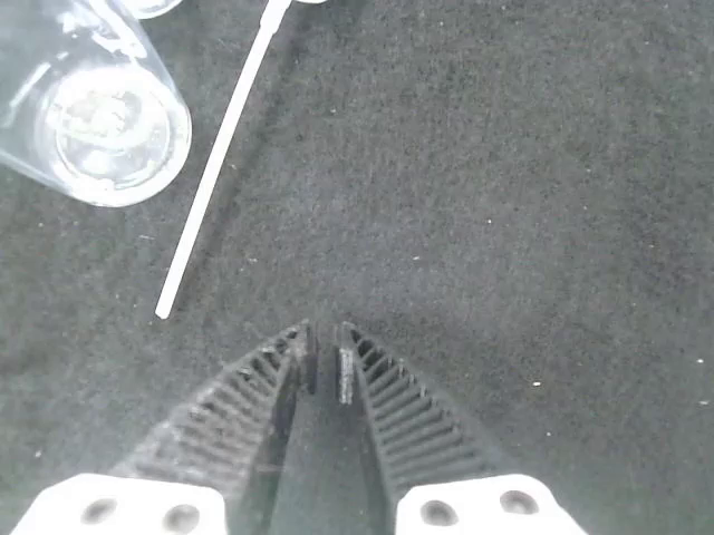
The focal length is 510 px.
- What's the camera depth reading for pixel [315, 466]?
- 148 mm
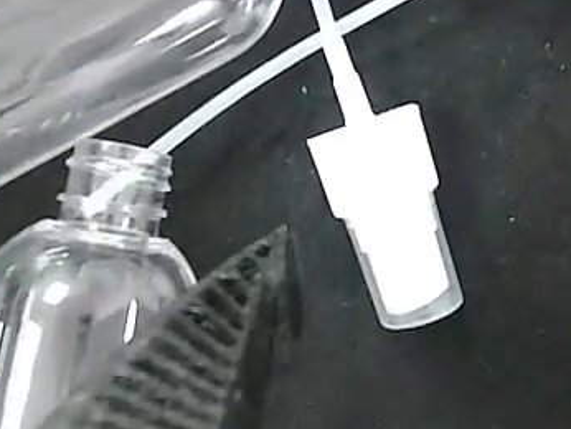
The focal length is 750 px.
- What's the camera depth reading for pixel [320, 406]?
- 164 mm
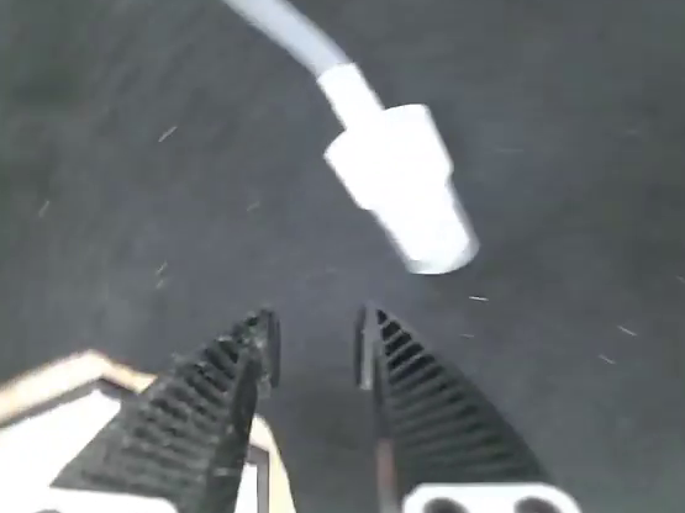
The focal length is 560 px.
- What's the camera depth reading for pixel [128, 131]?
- 151 mm
